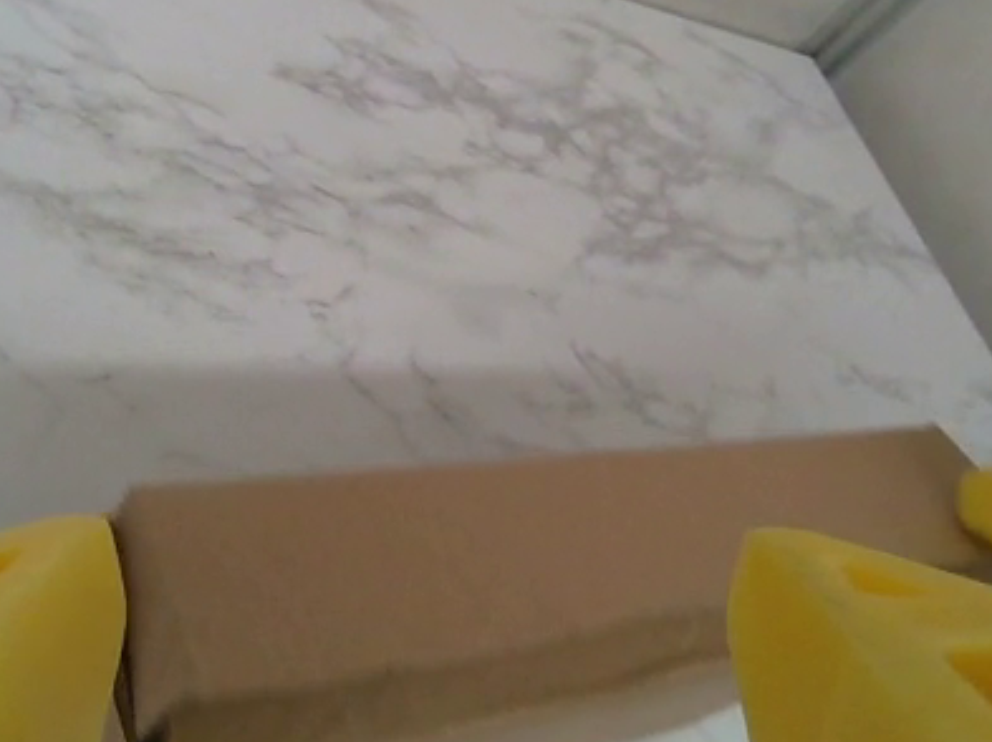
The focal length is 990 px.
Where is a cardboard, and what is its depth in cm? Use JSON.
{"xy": [319, 622], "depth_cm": 17.3}
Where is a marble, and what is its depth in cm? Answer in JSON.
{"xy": [61, 167], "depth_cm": 42.5}
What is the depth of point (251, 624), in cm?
16.6
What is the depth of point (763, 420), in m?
0.56
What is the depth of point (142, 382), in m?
0.38
